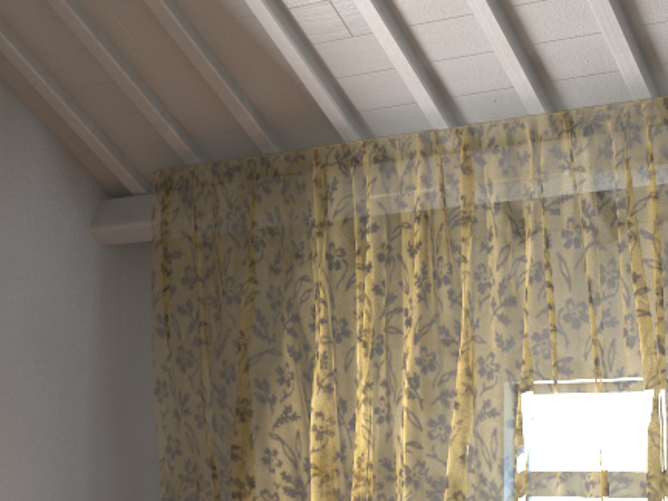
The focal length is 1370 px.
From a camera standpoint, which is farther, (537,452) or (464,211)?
(464,211)

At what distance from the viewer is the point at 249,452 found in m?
24.7

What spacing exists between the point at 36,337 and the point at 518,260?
28.7 feet

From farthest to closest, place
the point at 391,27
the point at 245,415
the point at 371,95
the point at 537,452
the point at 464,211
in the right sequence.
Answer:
the point at 245,415 → the point at 464,211 → the point at 537,452 → the point at 371,95 → the point at 391,27

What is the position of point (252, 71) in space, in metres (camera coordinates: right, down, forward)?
(-0.34, -0.74, 5.81)

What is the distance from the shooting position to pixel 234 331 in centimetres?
1669

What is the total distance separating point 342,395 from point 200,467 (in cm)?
198

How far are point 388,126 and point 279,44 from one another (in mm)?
644

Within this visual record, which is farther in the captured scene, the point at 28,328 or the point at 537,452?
the point at 537,452

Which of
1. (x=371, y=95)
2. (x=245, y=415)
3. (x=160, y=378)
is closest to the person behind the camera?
(x=371, y=95)

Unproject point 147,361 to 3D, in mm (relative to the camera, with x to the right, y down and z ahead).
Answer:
(-953, 566, 6987)

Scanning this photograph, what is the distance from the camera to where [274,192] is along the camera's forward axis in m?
16.2

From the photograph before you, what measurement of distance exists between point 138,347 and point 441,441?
807 centimetres

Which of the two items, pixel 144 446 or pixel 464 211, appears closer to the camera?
pixel 144 446

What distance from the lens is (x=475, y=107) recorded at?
564cm

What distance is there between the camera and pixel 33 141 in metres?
6.42

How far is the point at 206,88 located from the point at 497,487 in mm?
8911

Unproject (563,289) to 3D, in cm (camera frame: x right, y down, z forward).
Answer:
(233, 40, 1395)

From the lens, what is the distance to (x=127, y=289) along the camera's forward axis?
6.90 meters

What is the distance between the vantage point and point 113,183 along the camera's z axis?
6.78 metres

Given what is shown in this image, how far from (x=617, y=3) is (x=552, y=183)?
9.00 m

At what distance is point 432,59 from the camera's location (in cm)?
547

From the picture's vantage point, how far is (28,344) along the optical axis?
627cm
